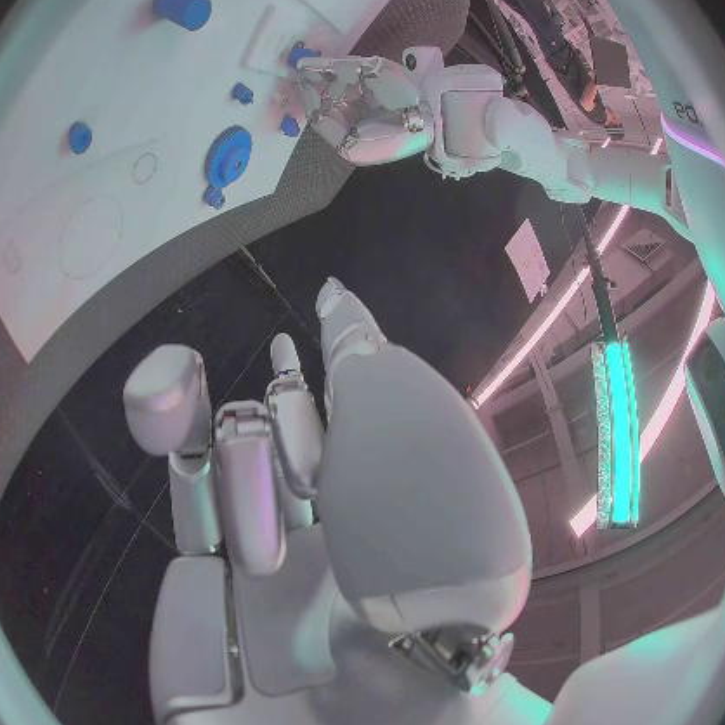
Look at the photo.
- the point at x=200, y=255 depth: 0.292 metres.
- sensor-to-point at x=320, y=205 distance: 0.673 metres.
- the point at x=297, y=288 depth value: 1.024 metres.
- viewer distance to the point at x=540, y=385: 2.262 metres.
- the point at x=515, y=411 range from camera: 2.475 metres.
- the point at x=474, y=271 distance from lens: 1.038 metres.
